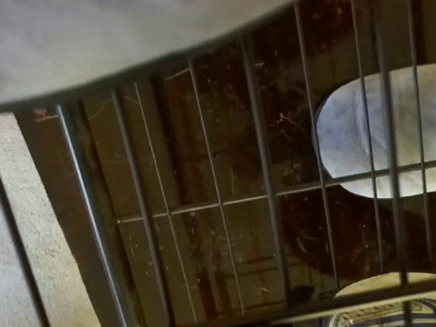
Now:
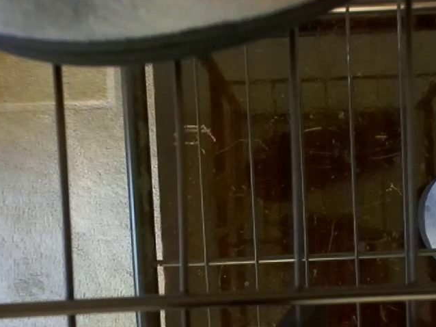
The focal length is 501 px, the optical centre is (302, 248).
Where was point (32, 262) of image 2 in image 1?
out of view
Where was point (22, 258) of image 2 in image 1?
out of view
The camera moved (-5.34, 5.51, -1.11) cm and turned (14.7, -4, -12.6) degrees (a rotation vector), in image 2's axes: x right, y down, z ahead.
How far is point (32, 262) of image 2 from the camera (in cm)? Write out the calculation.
Match in image 1: out of view, so can't triangulate
Depth: about 122.2 cm
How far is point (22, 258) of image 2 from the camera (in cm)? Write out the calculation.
Match in image 1: out of view, so can't triangulate
Depth: about 122.2 cm
